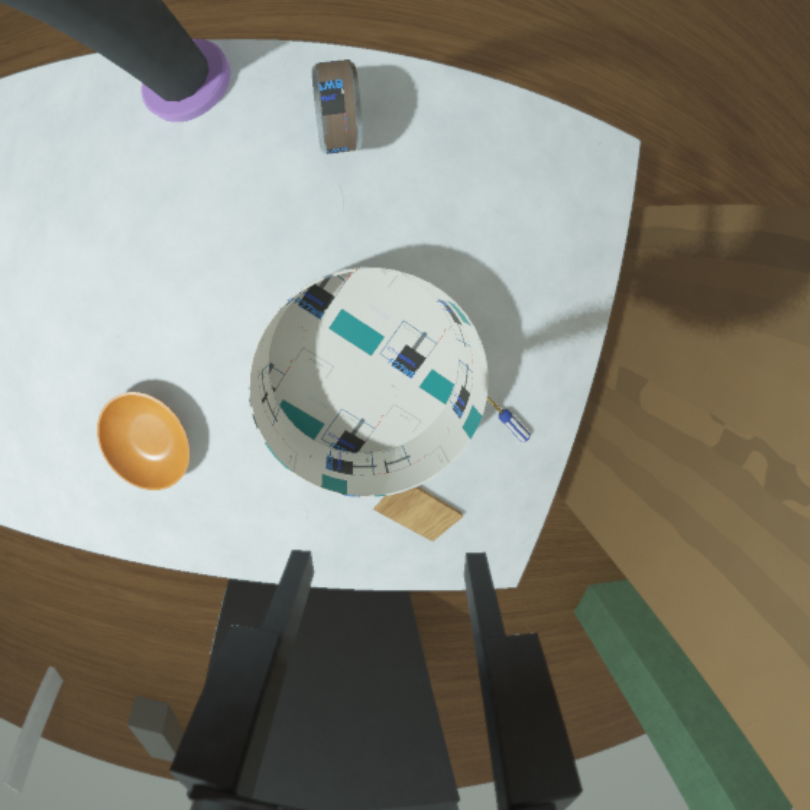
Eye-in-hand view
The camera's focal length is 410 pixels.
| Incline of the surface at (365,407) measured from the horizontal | 0 deg |
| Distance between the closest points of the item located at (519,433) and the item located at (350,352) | 0.6 inches |
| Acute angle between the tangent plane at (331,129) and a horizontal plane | 47 deg |
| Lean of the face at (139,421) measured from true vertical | 90 deg |
